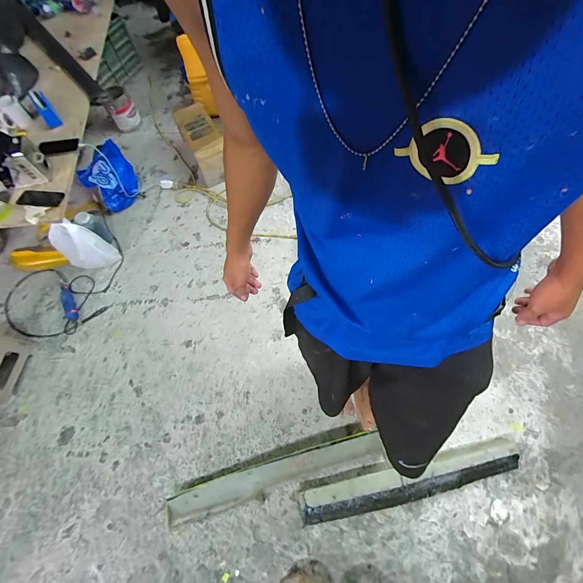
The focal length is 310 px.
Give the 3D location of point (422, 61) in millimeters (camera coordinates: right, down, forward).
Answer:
(75, -132, 177)

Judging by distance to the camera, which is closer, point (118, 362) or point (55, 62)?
point (118, 362)

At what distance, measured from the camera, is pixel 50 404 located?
47.82 inches

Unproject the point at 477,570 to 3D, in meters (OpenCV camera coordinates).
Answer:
(0.584, 0.873, 0.966)

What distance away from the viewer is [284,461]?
1039mm

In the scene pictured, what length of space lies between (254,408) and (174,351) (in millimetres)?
419

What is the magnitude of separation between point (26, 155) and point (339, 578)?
70.71 inches

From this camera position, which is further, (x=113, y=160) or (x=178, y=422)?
(x=113, y=160)

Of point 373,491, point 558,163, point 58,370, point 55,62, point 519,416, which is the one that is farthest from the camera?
point 55,62

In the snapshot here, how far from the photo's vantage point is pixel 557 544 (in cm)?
97.8

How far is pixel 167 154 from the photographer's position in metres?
1.75

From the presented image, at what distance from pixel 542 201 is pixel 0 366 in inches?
65.28

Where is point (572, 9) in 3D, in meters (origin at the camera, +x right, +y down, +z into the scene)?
(0.130, -0.130, 0.142)

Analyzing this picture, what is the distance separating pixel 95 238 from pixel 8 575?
3.914 feet

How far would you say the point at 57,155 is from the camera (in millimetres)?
1257

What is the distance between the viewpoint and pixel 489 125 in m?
0.19

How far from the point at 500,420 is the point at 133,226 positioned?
5.939 feet

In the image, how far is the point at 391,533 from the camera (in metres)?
1.02

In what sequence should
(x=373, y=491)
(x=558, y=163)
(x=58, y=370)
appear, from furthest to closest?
(x=58, y=370) > (x=373, y=491) > (x=558, y=163)

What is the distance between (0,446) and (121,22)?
2.32 metres

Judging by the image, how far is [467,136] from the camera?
0.651 feet

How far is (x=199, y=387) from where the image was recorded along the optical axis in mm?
1237

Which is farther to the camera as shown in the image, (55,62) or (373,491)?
(55,62)
